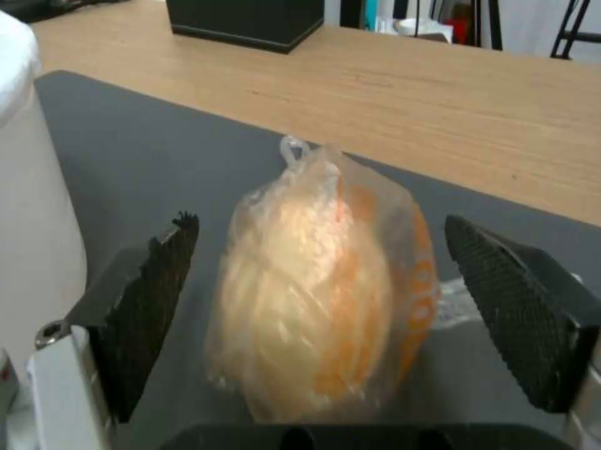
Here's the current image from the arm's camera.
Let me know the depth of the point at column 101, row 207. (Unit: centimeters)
21.5
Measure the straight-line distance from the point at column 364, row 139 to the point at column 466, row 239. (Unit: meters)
0.152
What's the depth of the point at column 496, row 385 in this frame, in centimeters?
13.4
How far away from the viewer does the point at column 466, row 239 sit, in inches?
4.6
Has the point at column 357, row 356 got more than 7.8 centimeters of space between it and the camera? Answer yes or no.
Yes
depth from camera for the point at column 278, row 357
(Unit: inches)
4.1
